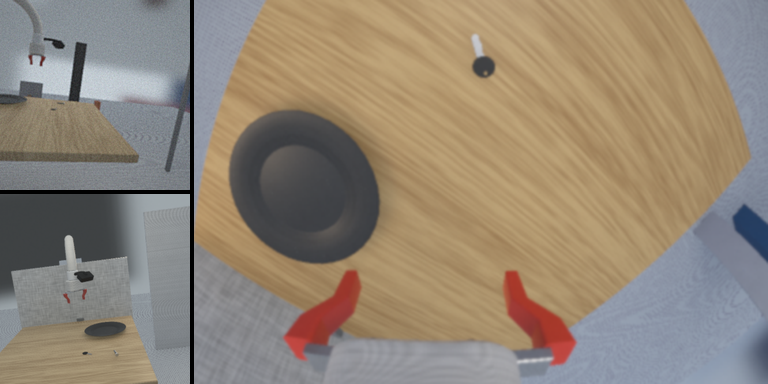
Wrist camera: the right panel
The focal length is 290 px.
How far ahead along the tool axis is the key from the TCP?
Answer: 0.218 m
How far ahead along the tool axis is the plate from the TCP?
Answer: 0.212 m
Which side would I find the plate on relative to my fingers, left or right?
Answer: Left
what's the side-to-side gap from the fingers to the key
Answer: Right by 0.045 m
